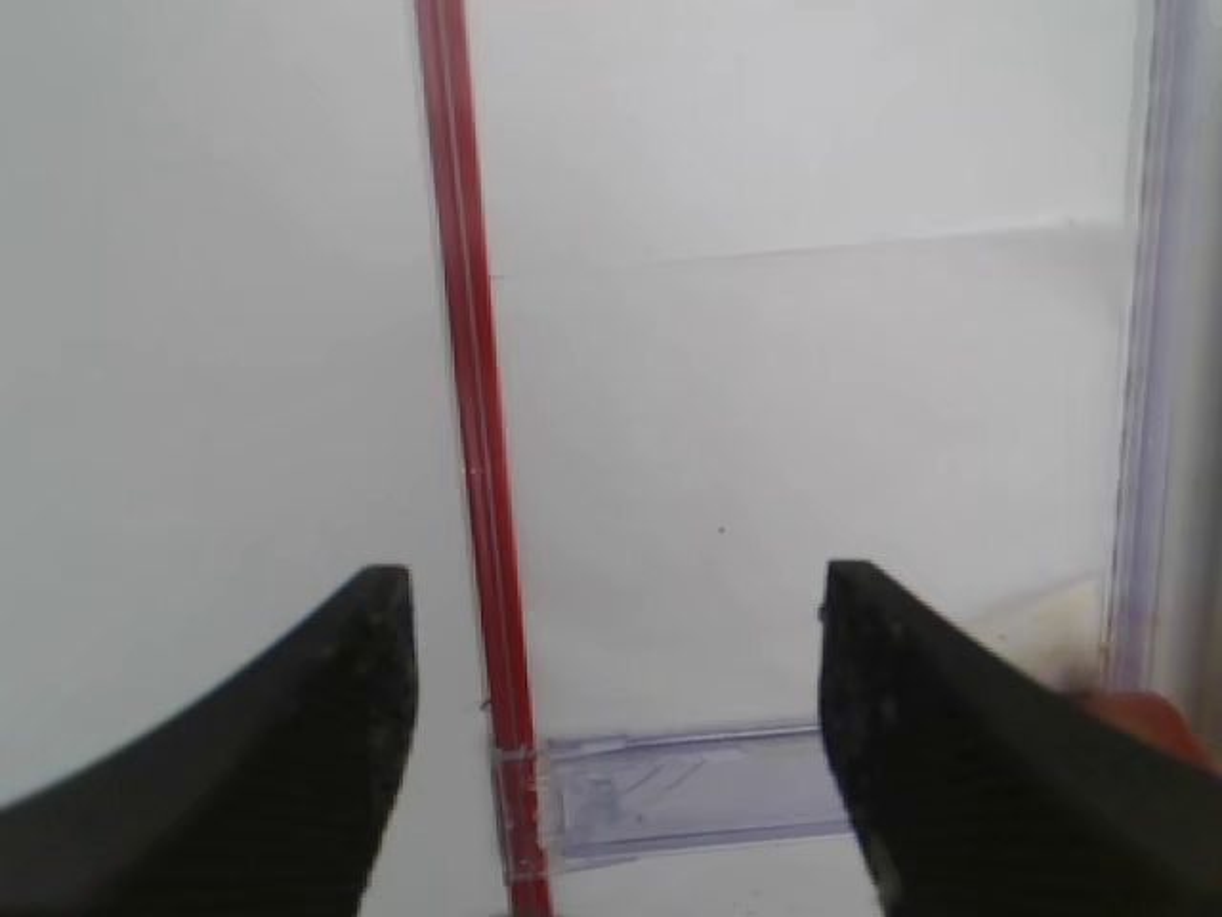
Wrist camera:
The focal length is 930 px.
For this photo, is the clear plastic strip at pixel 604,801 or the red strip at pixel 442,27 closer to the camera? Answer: the red strip
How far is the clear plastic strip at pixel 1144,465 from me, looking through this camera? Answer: roughly 239 millimeters
